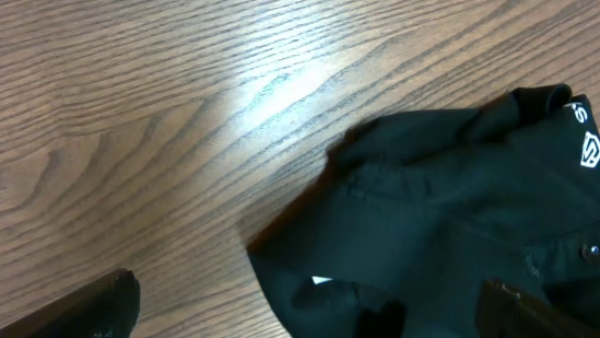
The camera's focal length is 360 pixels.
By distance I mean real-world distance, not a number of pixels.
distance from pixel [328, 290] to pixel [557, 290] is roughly 18.8 cm
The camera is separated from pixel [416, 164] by 24.4 cm.
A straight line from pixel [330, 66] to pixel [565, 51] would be 19.4 cm long.
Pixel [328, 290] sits 25.2 cm from the camera.
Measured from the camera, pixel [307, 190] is 24.6 cm away.
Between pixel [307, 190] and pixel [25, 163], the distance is 17.1 cm.
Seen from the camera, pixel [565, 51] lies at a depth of 27.1 cm.
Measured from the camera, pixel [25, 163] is 21.0 cm away.
